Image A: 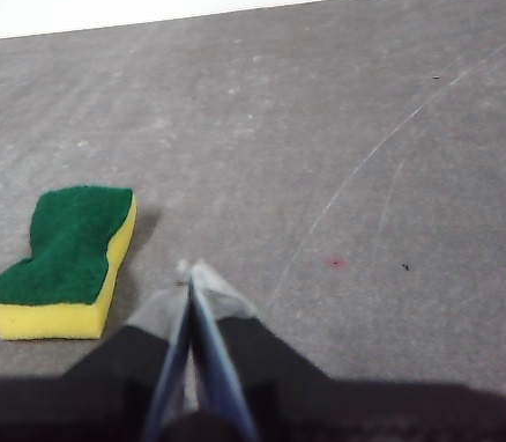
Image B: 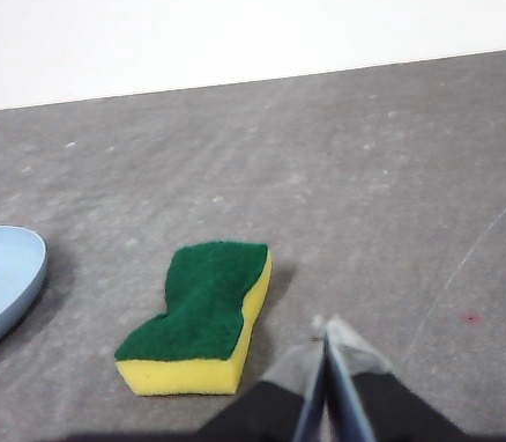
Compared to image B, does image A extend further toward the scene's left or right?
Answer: right
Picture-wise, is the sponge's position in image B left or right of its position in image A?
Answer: right
